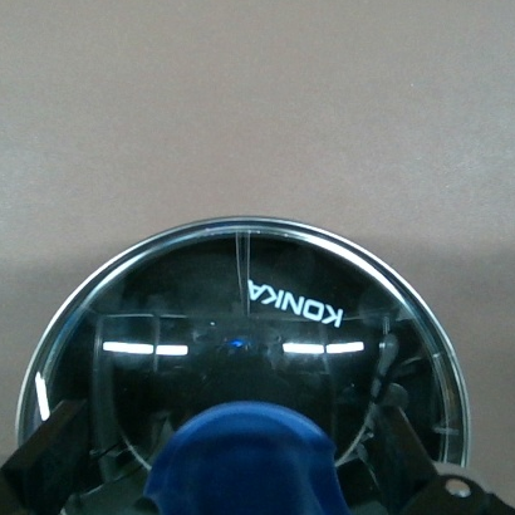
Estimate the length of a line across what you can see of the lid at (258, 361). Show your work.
Actual span: about 16.4 cm
Edge pixels: (17, 425), (433, 315)
Span in pixels = sqrt((433 - 17)^2 + (425 - 315)^2) = 430 px
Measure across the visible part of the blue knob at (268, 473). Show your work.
Actual span: about 5.3 cm
Edge pixels: (151, 473), (334, 473)
Span in pixels = 334 - 151 = 183 px
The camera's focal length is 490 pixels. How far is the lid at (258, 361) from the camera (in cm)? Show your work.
Distance = focal length * actual span / span in pixels = 490 * 16.4 / 430 = 18.7 cm
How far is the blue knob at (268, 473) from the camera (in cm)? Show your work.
Distance = focal length * actual span / span in pixels = 490 * 5.3 / 183 = 14.2 cm
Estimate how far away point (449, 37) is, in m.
0.27
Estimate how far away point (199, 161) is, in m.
0.27
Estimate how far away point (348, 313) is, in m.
0.19
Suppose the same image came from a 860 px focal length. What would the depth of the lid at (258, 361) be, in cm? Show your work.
Distance = focal length * actual span / span in pixels = 860 * 16.4 / 430 = 32.8 cm
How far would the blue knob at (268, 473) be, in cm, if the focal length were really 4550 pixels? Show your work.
Distance = focal length * actual span / span in pixels = 4550 * 5.3 / 183 = 131.8 cm
